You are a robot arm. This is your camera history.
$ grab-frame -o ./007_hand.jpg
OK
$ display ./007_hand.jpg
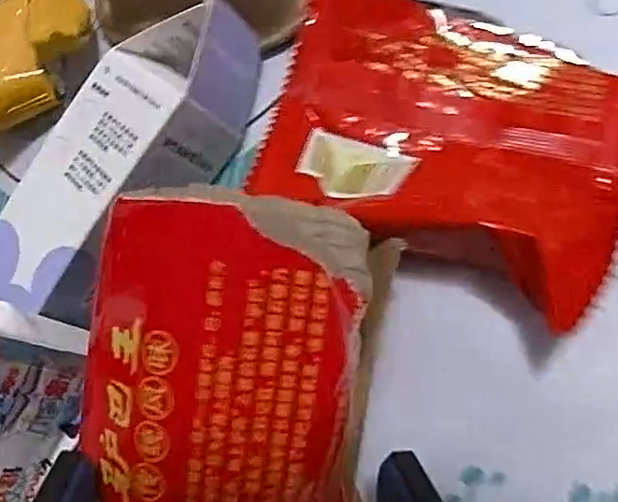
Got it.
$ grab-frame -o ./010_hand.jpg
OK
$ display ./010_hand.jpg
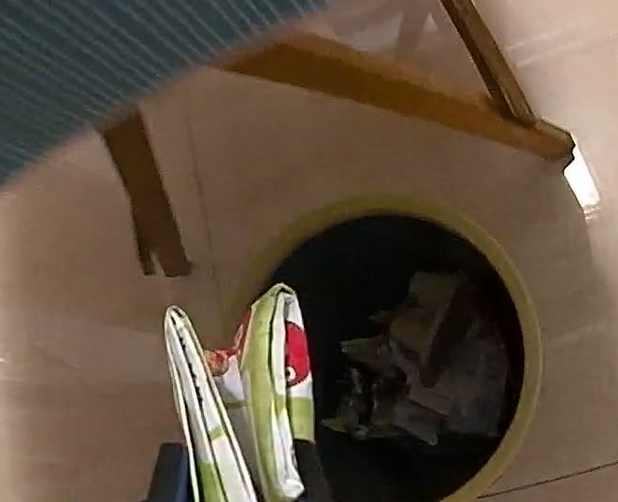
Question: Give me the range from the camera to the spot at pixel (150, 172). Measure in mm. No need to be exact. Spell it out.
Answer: four hundred seventy-nine millimetres

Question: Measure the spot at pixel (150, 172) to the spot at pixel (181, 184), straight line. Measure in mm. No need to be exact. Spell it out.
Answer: three hundred twenty-eight millimetres

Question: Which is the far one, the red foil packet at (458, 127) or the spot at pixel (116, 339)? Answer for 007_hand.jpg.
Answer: the red foil packet at (458, 127)

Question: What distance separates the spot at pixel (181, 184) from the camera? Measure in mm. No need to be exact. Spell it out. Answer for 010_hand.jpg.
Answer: eight hundred two millimetres

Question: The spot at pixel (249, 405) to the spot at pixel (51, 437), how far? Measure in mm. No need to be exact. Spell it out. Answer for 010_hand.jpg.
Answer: eight hundred forty-eight millimetres

